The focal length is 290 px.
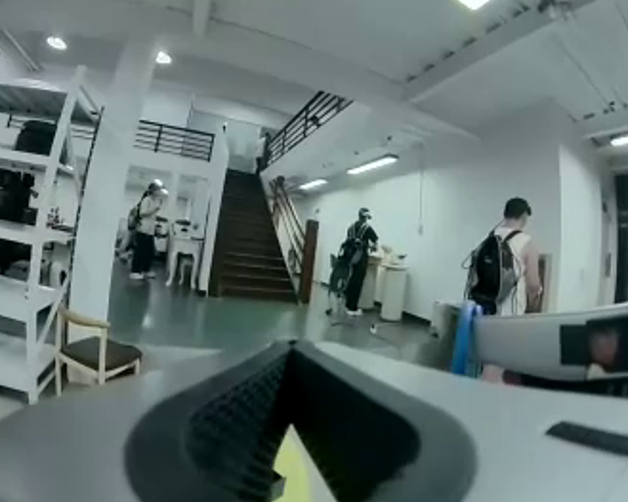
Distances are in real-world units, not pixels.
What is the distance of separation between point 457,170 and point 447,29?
1962mm

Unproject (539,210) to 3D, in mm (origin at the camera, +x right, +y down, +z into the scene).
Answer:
(2206, -316, 2452)

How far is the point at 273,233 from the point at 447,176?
9.040ft

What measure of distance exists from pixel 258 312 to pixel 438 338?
2.021 metres

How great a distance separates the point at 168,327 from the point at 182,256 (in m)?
1.972

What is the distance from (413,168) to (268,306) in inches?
109.59

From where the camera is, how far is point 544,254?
7.675ft

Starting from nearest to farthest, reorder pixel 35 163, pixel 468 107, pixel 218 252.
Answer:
pixel 35 163
pixel 468 107
pixel 218 252

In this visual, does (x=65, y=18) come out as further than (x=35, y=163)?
Yes

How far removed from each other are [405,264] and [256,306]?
212.3 centimetres

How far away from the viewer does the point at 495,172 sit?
287.0 centimetres

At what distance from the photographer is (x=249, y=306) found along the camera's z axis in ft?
11.366

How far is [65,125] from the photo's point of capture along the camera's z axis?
1.067m

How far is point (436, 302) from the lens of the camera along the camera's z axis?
323.5 centimetres

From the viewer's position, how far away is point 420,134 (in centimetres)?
354.0

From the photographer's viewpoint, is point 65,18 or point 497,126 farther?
point 497,126

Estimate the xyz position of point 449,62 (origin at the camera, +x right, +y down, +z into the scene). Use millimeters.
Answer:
(1151, -1495, 1943)

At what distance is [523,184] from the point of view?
2582 millimetres

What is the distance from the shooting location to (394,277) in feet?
12.212

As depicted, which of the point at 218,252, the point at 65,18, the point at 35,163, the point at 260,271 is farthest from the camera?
the point at 260,271

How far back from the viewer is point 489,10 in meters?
1.360

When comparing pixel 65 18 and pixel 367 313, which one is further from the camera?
pixel 367 313

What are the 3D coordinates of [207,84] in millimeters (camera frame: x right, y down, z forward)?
(-2169, -3376, 4987)
